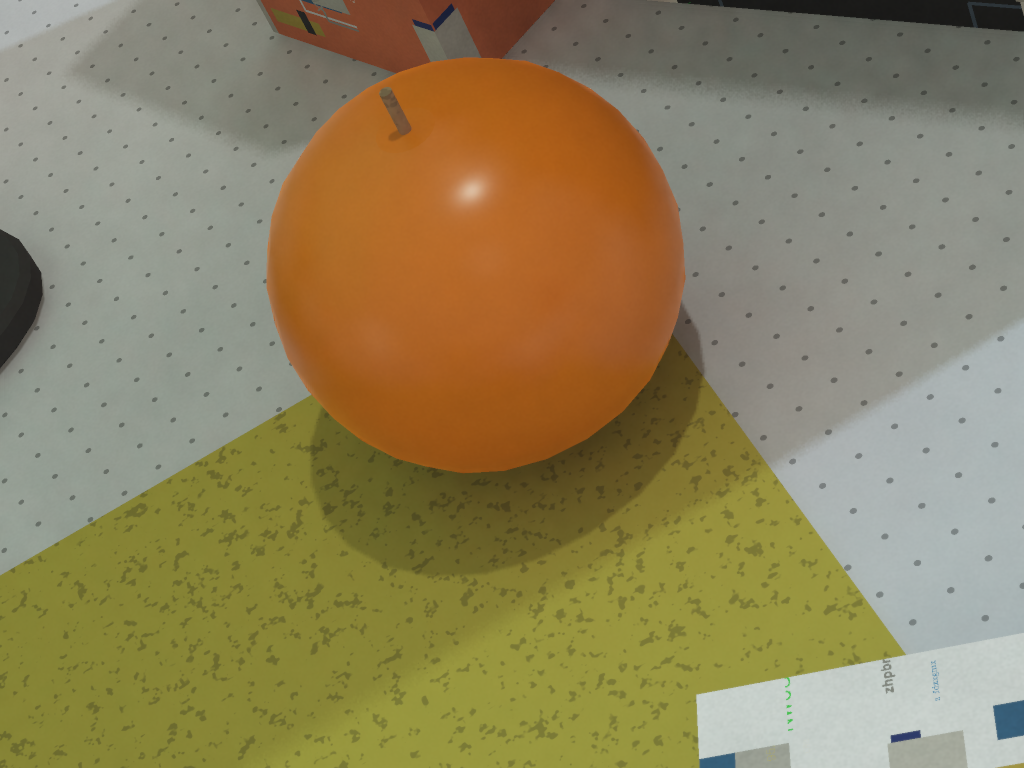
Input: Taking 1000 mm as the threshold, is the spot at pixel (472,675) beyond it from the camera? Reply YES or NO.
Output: NO.
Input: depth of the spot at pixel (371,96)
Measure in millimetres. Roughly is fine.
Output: 482
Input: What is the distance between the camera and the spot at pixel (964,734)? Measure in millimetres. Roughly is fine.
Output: 404
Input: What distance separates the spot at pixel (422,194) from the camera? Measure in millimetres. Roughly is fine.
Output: 458
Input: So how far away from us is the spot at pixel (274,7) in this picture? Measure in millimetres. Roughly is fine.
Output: 624
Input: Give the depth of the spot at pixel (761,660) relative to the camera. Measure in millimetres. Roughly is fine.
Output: 458
